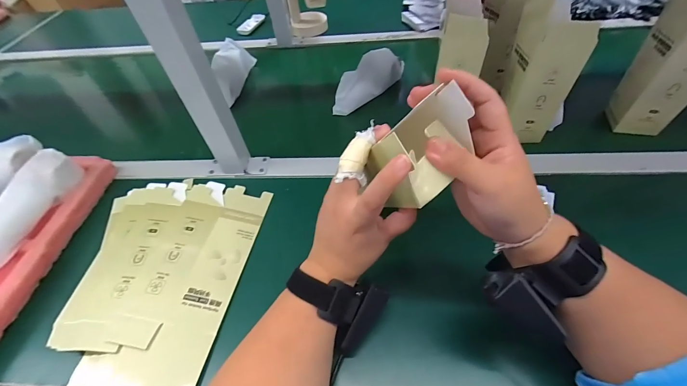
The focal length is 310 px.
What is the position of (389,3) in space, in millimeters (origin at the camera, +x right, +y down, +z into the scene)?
(130, -537, 871)

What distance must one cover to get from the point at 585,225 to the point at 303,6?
78.7 cm

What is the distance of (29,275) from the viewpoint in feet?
1.281

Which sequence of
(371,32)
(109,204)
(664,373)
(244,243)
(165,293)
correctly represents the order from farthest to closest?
1. (371,32)
2. (109,204)
3. (244,243)
4. (165,293)
5. (664,373)

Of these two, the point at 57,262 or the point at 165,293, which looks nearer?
the point at 165,293

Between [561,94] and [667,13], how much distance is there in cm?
16.9

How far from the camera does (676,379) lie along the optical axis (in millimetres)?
208

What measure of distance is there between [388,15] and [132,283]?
2.733 ft

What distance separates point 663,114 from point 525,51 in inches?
9.71

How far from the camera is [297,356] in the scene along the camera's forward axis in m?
0.263

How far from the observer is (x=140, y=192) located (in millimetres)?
459

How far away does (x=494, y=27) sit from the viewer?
0.529m

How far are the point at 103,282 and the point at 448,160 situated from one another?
41.6 centimetres

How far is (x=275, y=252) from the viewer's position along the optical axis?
42.5 centimetres

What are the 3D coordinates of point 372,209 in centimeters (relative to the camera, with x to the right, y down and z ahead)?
(2.1, 1.2, 22.4)

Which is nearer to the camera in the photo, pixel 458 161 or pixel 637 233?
pixel 458 161

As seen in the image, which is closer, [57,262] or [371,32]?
[57,262]

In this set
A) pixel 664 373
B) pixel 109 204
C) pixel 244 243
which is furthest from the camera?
pixel 109 204

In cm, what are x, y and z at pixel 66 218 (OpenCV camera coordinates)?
(-39.8, 3.7, 44.2)

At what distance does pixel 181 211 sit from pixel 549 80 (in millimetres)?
535

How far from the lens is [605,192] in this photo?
484mm

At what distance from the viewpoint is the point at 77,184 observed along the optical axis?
1.546 ft

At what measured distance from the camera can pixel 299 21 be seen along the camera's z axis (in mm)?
803
